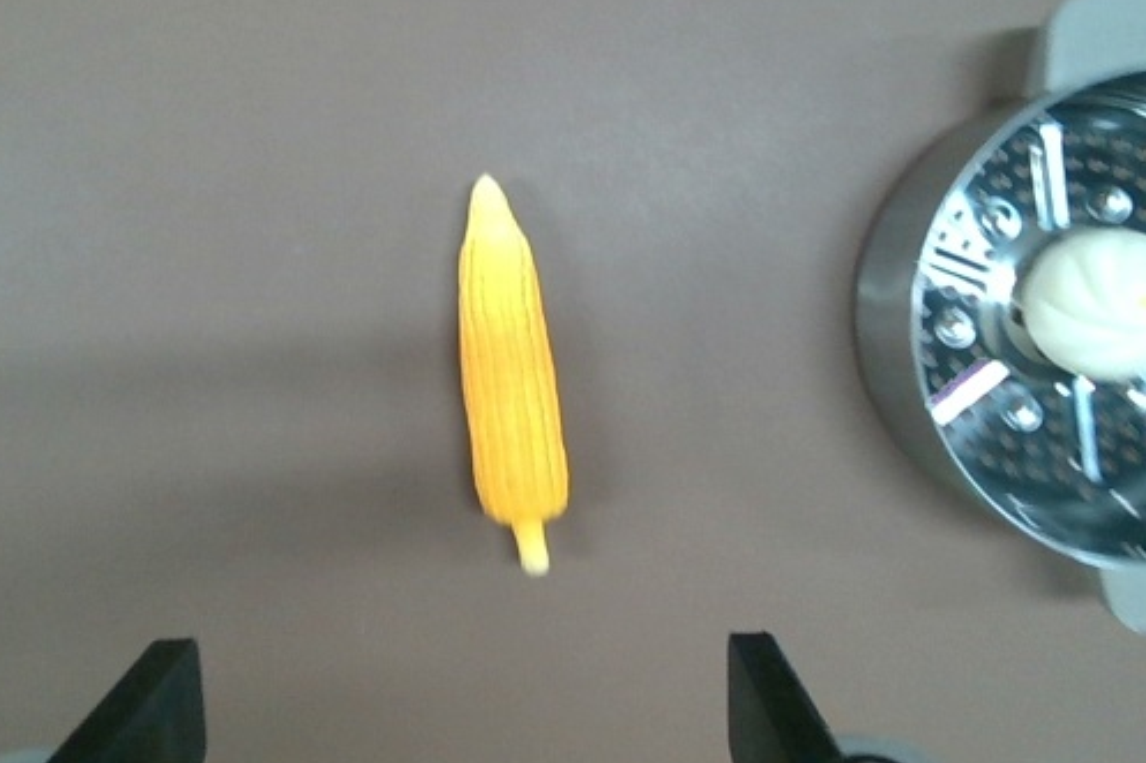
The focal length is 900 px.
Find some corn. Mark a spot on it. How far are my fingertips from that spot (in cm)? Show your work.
Where the fingertips would meet: pixel (468, 648), depth ~ 16.4 cm
Corn: pixel (517, 457), depth ~ 45.3 cm
Ahead = object depth - fingertip depth = 45.3 - 16.4 = 28.9 cm
Right of the fingertips ~ 0.6 cm
Down from the fingertips ~ 0.8 cm
Straight-line distance = sqrt(ahead**2 + right**2 + down**2) = sqrt(28.9**2 + 0.6**2 + 0.8**2) = 28.9 cm
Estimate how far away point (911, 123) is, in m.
0.48
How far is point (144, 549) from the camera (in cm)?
50.5
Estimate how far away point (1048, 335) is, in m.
0.47
